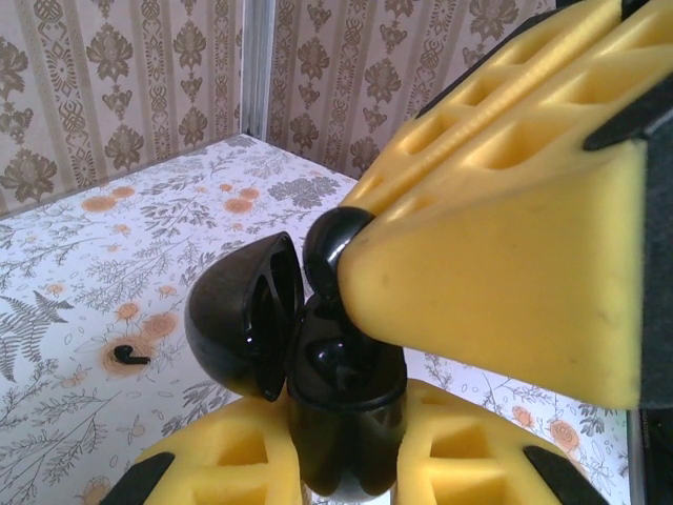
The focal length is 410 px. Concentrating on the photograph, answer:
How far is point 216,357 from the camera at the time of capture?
0.214 ft

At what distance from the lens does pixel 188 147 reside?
0.752 metres

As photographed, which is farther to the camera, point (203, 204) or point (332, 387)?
point (203, 204)

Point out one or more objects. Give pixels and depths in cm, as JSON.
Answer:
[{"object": "open black case", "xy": [337, 390], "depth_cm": 6.7}]

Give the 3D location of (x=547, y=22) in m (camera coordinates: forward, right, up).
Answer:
(0.077, 0.039, 0.044)

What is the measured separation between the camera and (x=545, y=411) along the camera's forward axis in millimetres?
399

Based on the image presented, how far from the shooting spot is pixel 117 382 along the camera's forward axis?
34.7 centimetres

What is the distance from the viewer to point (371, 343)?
7.0 cm

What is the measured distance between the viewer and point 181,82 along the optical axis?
674 mm

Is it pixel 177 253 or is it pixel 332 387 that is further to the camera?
pixel 177 253

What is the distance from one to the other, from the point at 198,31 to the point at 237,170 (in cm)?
23.3

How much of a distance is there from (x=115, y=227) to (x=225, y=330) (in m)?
0.520

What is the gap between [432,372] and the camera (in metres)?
0.414

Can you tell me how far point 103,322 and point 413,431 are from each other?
1.331 ft

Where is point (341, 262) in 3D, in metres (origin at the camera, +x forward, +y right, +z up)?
(0.062, 0.000, -0.001)

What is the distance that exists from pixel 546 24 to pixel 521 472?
79mm

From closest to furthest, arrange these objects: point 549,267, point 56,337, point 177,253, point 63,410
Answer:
point 549,267
point 63,410
point 56,337
point 177,253

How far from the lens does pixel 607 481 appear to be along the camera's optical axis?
352 millimetres
